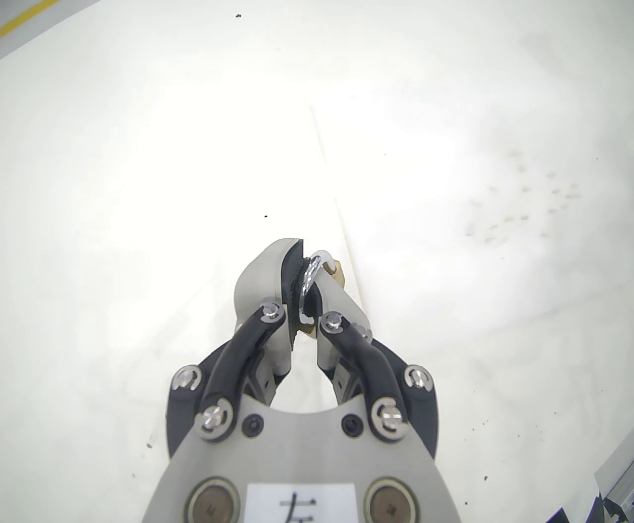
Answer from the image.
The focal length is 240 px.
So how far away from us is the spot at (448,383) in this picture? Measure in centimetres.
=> 16.6 cm
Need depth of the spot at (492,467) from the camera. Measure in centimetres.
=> 16.5 cm
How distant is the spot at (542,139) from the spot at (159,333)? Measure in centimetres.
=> 33.9 cm
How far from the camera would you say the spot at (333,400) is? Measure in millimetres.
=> 161 mm
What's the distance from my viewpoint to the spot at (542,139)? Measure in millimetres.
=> 186 mm
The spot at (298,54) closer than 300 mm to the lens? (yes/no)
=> yes
